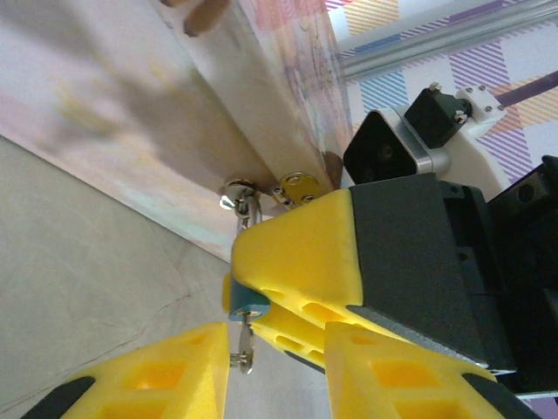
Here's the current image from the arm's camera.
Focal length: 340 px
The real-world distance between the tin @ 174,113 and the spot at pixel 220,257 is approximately 5 in.
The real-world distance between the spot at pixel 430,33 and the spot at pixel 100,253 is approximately 29 in.
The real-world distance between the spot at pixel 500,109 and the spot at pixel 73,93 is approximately 7 in.
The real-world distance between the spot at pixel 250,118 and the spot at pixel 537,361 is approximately 4 in.
